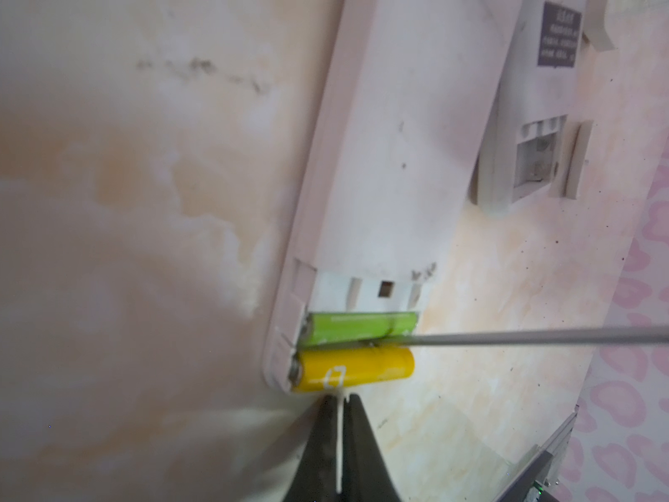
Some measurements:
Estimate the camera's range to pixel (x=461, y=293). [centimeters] 13.7 cm
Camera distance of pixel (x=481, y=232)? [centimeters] 13.5 cm
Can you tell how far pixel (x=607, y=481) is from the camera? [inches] 19.8 in
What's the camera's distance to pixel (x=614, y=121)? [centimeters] 23.8 cm
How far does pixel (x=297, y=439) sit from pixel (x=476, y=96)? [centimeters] 11.1 cm
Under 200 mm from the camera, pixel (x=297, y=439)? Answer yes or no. yes
